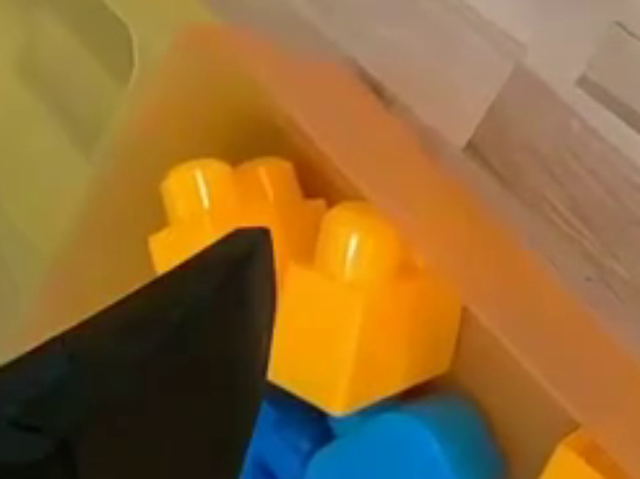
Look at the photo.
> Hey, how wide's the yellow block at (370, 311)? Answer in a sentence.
The yellow block at (370, 311) measures 60 millimetres across.
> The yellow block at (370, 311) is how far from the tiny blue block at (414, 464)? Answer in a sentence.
A straight line from the tiny blue block at (414, 464) to the yellow block at (370, 311) would be 57 millimetres long.
